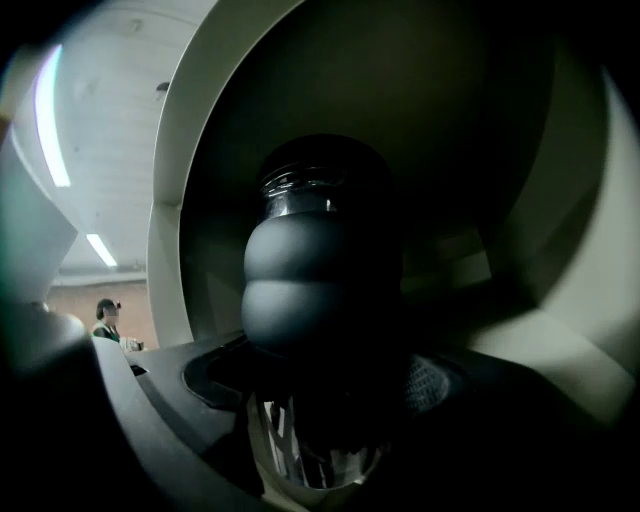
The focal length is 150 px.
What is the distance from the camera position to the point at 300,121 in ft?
0.227

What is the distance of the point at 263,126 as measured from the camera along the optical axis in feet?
0.218

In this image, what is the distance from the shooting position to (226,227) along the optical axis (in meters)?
0.119

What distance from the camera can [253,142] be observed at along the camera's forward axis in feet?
0.242

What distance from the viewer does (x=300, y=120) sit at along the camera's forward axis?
69 millimetres

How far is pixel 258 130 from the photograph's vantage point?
0.068 metres

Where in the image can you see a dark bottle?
[321,291]
